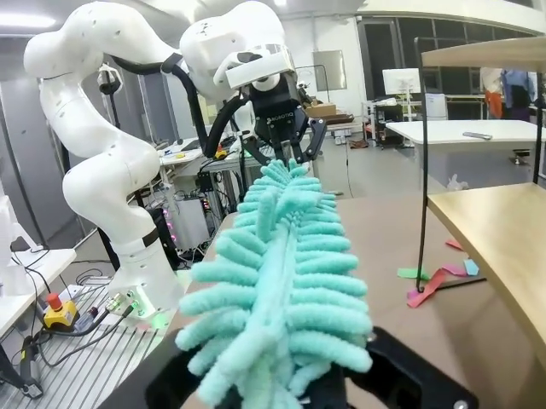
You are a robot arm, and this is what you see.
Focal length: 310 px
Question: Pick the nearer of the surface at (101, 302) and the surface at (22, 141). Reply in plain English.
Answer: The closer one is the surface at (101, 302).

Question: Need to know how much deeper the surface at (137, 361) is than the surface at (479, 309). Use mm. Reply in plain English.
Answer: Around 191 mm, I think.

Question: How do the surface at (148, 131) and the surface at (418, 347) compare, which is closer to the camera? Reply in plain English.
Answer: The surface at (418, 347) is closer to the camera.

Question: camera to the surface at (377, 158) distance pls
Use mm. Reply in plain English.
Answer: It's about 4403 mm away.

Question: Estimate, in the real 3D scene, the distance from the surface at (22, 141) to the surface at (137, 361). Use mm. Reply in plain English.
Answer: It comes to 3204 mm.

